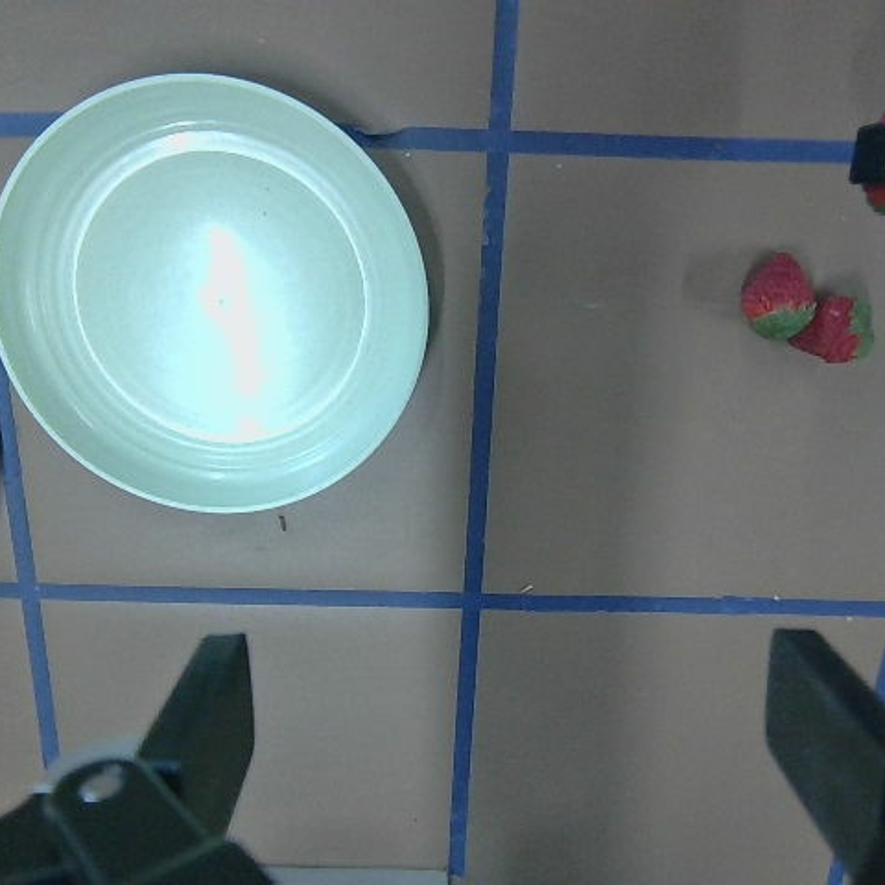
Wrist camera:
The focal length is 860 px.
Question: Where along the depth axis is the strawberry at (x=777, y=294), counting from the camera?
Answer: 388 mm

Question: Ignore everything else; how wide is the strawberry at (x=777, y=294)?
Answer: 32 mm

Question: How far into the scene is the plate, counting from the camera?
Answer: 400 mm

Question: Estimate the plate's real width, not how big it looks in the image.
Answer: 195 mm

